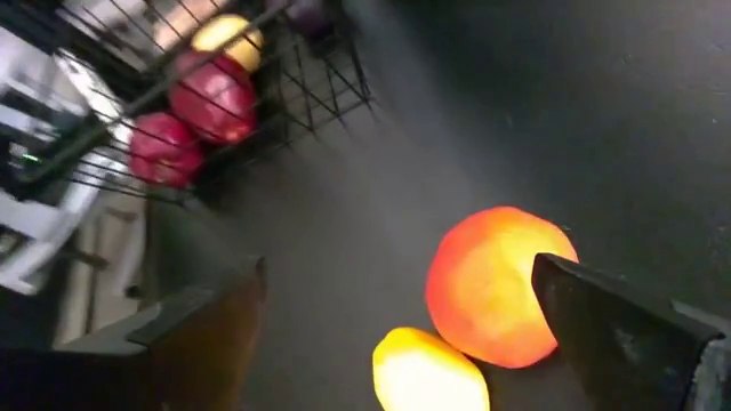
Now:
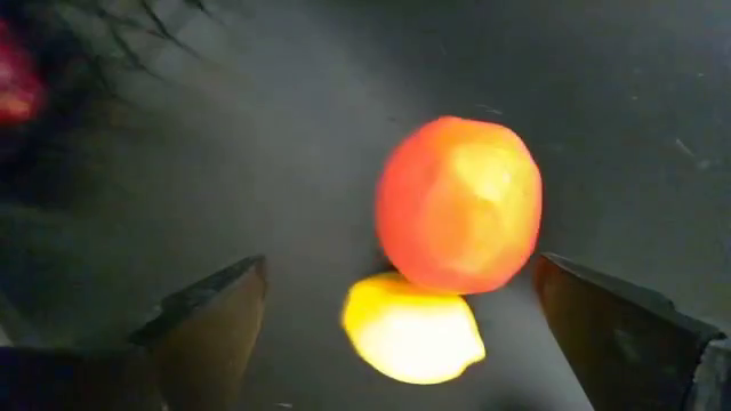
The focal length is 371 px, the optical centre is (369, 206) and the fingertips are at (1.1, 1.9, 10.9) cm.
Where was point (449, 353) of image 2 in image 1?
out of view
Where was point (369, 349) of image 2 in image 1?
[382, 385]
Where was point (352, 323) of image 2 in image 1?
[377, 358]
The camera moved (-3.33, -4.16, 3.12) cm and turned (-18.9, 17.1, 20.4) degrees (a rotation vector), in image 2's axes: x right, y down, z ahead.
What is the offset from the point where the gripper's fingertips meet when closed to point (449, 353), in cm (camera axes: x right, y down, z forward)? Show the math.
In image 1: out of view, so can't triangulate
Depth: about 17.5 cm
Right of the camera = (x - centre x) * depth / focal length = (449 - 369) * 17.5 / 371 = 3.8 cm
Down from the camera = (y - centre y) * depth / focal length = (353 - 206) * 17.5 / 371 = 6.9 cm
Offset = (right, down, depth) - fingertips = (3.8, 6.9, 17.5) - (1.1, 1.9, 10.9) = (2.7, 5.0, 6.6) cm
Between the fingers? no
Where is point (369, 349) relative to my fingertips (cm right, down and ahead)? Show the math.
In image 1: (382, 385)
Lens distortion: small
With the camera's turn undone = (382, 385) rotated by (18.9, -17.1, -20.4) degrees = (311, 258)
Disparity in y = 258 - 349 = -91 px
Pixels from centre = 258 - 206 = 52 px
Depth = (focal length * move down - pixels from centre * move ahead) / disparity = (371 * (-4.16) - 52 * 3.12) / (-91) = (-1543.36 - 162.24) / (-91) = -1705.6 / (-91) = 18.7 cm
Right of the camera = (x - centre x) * depth / focal length = (369 - 369) * 18.7 / 371 = 0.0 cm
Down from the camera = (y - centre y) * depth / focal length = (349 - 206) * 18.7 / 371 = 7.2 cm
Offset = (right, down, depth) - fingertips = (0.0, 7.2, 18.7) - (1.1, 1.9, 10.9) = (-1.1, 5.3, 7.8) cm
Between the fingers? no
